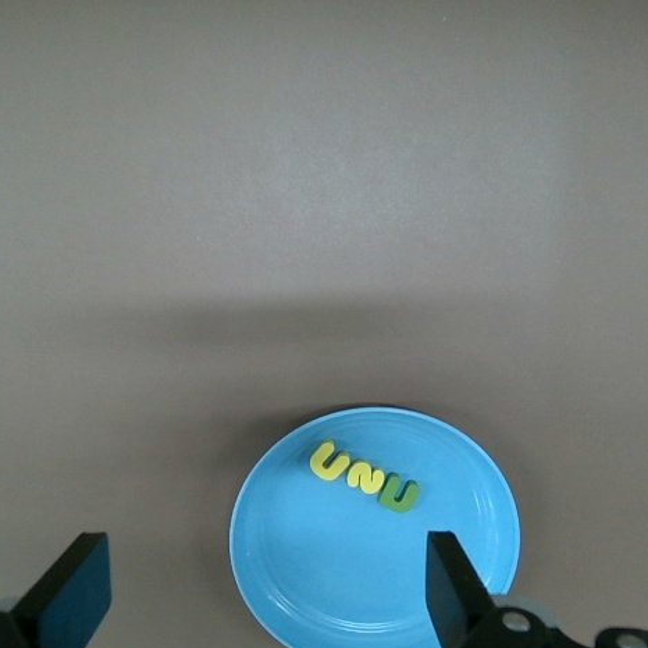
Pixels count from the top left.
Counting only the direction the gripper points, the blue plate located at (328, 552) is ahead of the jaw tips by 212 mm.
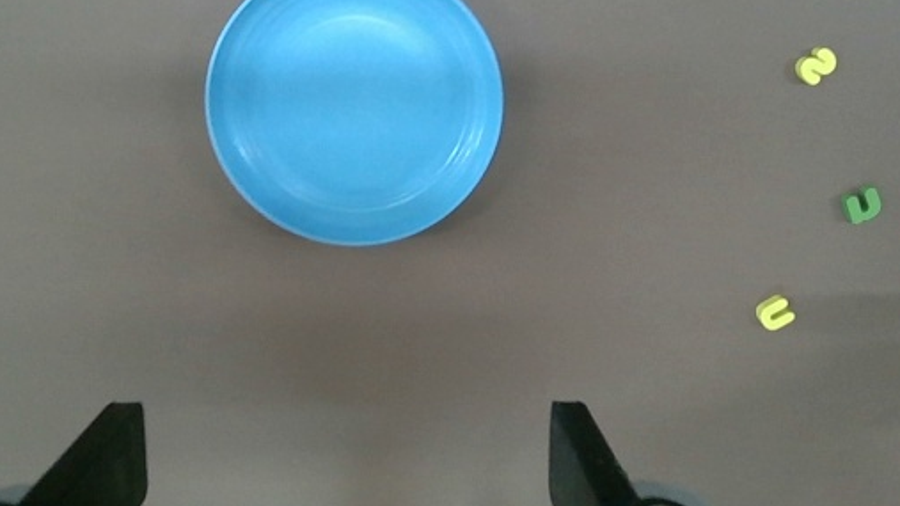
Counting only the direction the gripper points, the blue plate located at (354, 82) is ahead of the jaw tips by 316 mm.
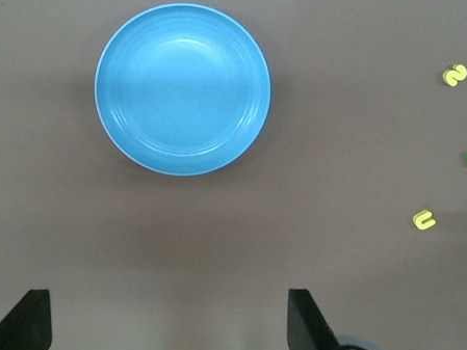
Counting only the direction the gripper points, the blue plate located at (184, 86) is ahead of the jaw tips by 316 mm.
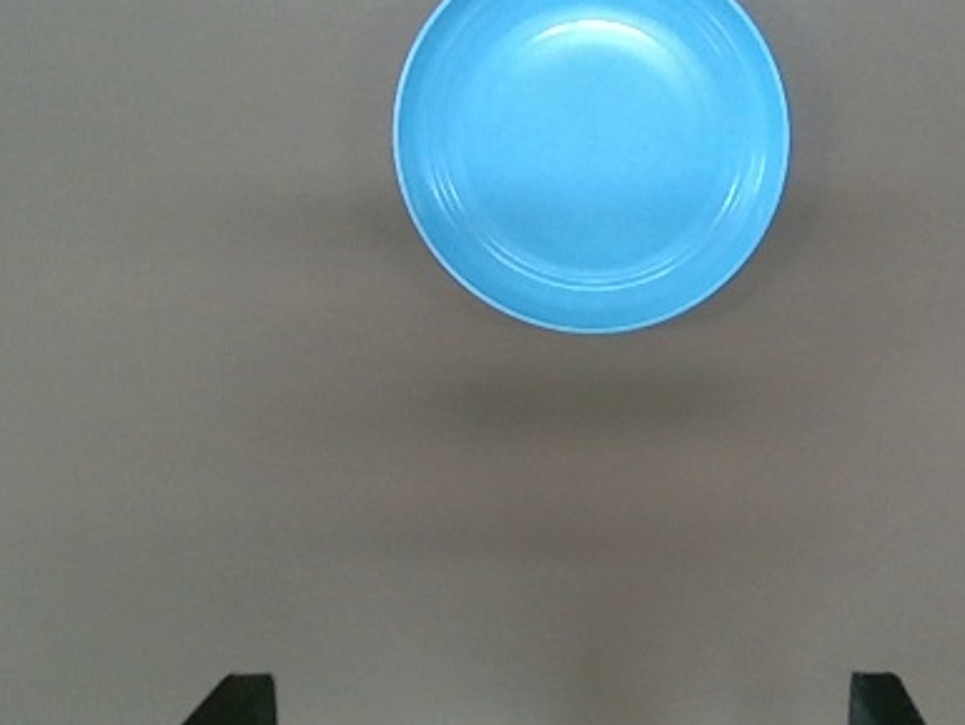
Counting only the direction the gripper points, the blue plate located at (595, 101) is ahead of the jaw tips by 346 mm.
